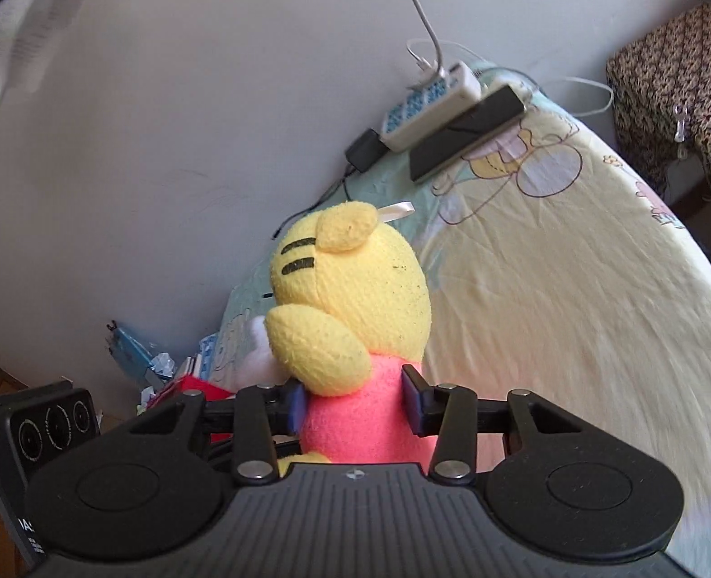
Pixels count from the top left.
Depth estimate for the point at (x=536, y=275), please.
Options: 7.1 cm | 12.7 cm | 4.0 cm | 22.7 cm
22.7 cm
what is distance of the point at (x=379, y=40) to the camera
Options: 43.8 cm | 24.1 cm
43.8 cm
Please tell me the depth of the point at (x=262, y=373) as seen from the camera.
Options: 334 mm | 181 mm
334 mm
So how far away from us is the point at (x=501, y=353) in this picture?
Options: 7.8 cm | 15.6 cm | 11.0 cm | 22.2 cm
22.2 cm
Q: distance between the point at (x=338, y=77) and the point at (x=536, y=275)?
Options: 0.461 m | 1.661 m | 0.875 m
0.461 m
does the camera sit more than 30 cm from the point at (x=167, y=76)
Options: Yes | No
Yes
